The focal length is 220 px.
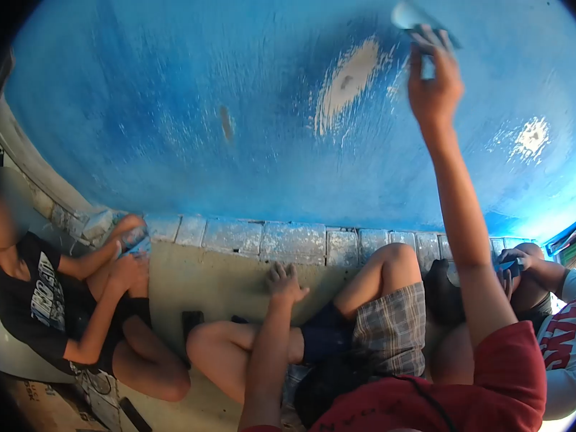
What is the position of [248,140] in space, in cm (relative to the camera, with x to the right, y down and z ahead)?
(-8.4, -16.0, 44.5)

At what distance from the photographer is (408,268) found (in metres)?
0.506

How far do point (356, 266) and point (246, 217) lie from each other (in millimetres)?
409

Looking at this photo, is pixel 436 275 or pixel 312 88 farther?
pixel 436 275

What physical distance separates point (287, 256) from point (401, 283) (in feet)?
1.183

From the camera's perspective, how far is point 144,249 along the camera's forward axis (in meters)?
0.537

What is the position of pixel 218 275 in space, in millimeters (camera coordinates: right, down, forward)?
(-220, 185, 652)

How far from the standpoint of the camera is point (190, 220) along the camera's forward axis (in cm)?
77.6

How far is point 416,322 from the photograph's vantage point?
42.9 centimetres

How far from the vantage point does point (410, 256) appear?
1.730 feet

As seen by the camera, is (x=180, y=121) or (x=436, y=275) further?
(x=436, y=275)

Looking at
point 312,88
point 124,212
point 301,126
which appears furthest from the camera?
point 124,212

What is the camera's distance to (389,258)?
21.58 inches

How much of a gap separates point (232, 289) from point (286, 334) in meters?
0.268

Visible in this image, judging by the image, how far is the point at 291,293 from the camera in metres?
0.503

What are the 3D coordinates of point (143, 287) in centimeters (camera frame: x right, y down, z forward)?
(-48.9, 23.4, 59.7)

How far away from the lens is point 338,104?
0.341 metres

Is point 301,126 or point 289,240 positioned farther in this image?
point 289,240

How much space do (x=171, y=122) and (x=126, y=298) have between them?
0.604m

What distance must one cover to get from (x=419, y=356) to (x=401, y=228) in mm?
445

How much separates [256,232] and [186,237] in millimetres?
265

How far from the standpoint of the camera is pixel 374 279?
53.4cm

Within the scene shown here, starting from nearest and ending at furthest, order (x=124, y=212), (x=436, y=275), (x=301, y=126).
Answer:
(x=301, y=126)
(x=436, y=275)
(x=124, y=212)
